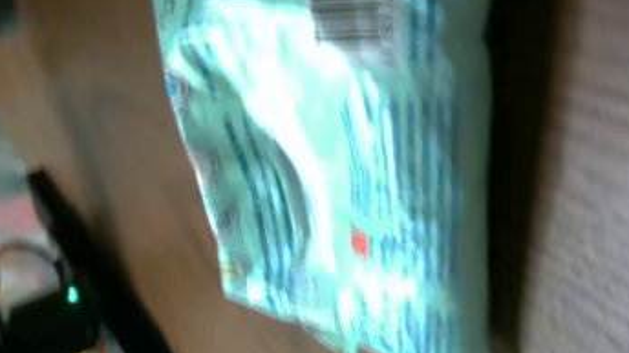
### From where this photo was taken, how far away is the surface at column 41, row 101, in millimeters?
485 mm

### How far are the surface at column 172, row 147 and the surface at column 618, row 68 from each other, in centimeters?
20.5 cm

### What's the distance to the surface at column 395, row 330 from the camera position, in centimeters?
12.4 cm

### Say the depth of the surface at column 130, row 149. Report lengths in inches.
12.8 in

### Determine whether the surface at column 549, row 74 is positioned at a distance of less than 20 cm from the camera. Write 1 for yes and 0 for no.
1

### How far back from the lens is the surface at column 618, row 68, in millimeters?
101 mm

